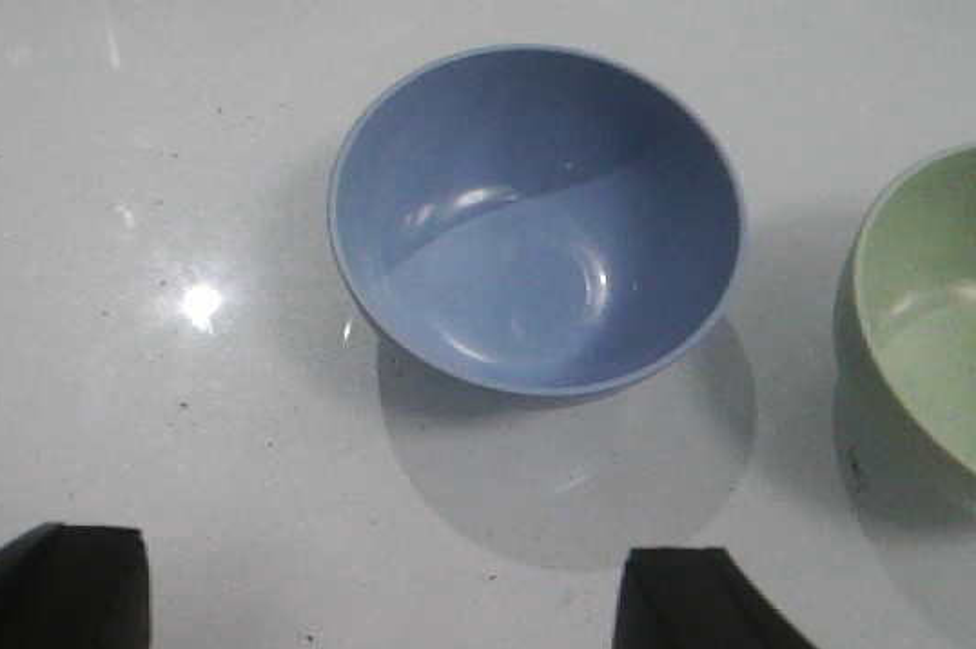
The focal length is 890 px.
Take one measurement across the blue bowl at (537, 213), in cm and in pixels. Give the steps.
Physical size ≈ 13.1 cm
Opposite edges: (331, 221), (741, 221)
Size in the image = 741 - 331 = 410 px
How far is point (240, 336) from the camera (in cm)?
32.9
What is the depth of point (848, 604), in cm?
29.3
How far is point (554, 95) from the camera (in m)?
0.324
